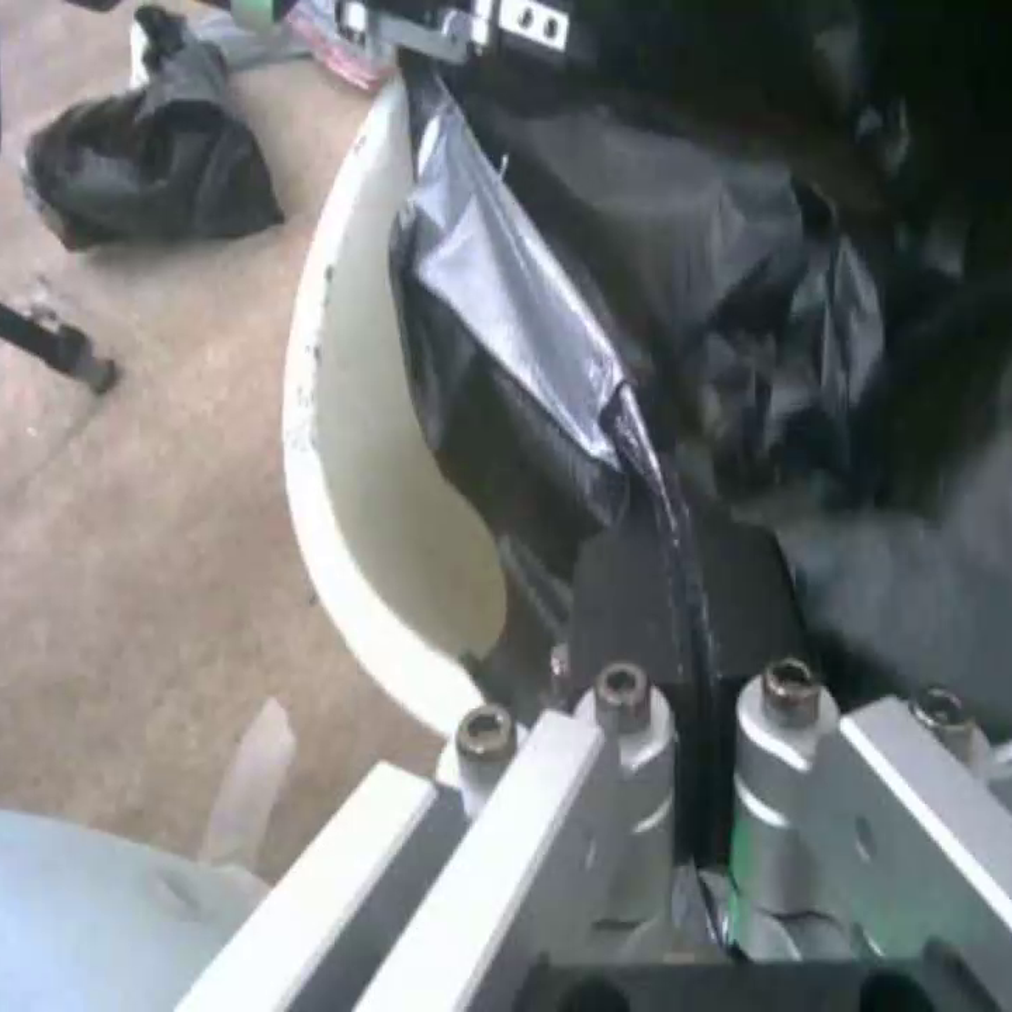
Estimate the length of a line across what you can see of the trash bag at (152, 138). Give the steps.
Physical size ≈ 24.5 cm
Opposite edges: (25, 190), (236, 104)
Apparent size = √((236 - 25)² + (190 - 104)²) = 228 px
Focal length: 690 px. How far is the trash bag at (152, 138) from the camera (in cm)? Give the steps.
Depth = focal length · physical size / apparent size = 690 · 24.5 / 228 = 74.1 cm
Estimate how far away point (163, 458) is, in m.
0.695
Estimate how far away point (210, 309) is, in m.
0.789
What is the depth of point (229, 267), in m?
0.820
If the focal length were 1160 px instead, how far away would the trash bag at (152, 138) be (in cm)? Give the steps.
Depth = focal length · physical size / apparent size = 1160 · 24.5 / 228 = 124.6 cm
